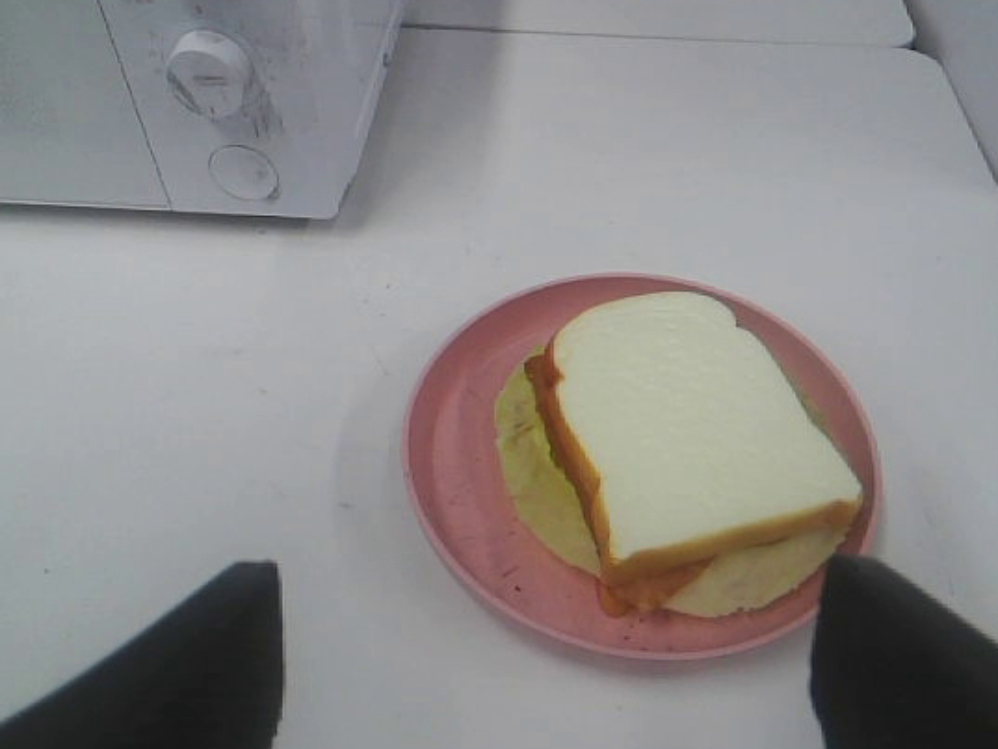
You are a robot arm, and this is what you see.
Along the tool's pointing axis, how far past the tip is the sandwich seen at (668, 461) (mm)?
approx. 230mm
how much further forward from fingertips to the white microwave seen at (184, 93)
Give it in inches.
approx. 14.7in
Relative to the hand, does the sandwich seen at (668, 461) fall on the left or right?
right
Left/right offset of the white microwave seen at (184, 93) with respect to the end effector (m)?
left: 0.168m
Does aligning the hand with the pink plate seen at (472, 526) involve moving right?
no
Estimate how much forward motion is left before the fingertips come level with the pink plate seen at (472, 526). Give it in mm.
approx. 251mm
